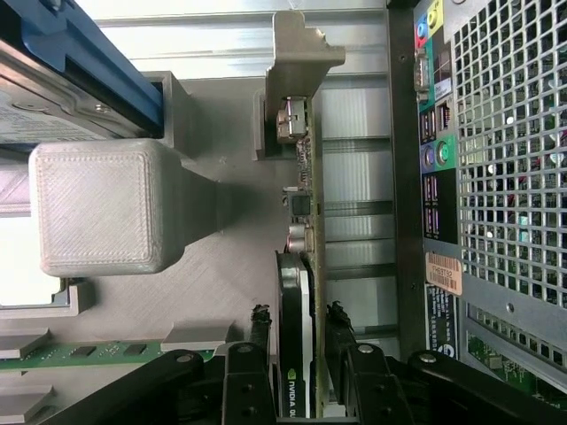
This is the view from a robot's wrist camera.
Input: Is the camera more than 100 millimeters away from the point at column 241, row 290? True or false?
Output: true
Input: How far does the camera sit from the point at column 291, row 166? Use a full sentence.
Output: In camera coordinates, the point at column 291, row 166 has a depth of 211 millimeters.
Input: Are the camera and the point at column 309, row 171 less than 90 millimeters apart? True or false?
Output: false
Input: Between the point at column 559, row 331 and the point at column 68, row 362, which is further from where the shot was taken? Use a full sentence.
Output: When the point at column 68, row 362 and the point at column 559, row 331 are compared by camera distance, the farther is the point at column 68, row 362.
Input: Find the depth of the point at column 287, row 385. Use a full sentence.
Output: The scene depth at the point at column 287, row 385 is 140 millimeters.
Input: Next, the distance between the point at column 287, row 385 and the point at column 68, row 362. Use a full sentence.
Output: In the real scene, the point at column 287, row 385 and the point at column 68, row 362 are separated by 126 millimeters, point to point.
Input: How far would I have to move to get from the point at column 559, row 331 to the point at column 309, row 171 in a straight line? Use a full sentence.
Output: A string stretched from the point at column 559, row 331 to the point at column 309, row 171 would measure 98 millimeters.
